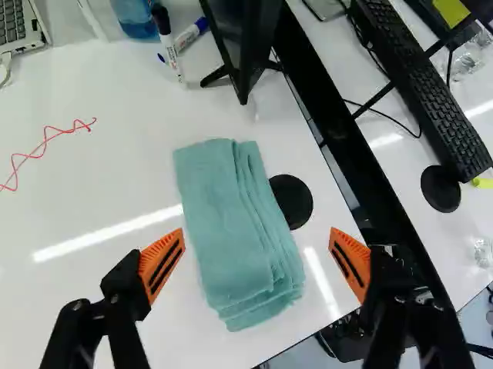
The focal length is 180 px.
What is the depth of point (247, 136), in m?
0.312
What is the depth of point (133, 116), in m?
0.293
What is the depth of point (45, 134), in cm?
26.9
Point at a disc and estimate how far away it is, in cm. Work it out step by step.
Pixel: (295, 203)
Endpoints: (283, 174), (305, 222)
Size in the image = √((305 − 283)² + (222 − 174)²) = 53 px
True size ≈ 8.5 cm
Distance from the camera = focal length × true size ÷ size in the image = 180 × 8.5 ÷ 53 = 28.9 cm
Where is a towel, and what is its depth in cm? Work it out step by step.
Pixel: (223, 230)
Endpoints: (212, 139), (265, 320)
Size in the image = √((265 − 212)² + (320 − 139)²) = 189 px
True size ≈ 25.0 cm
Distance from the camera = focal length × true size ÷ size in the image = 180 × 25.0 ÷ 189 = 23.8 cm
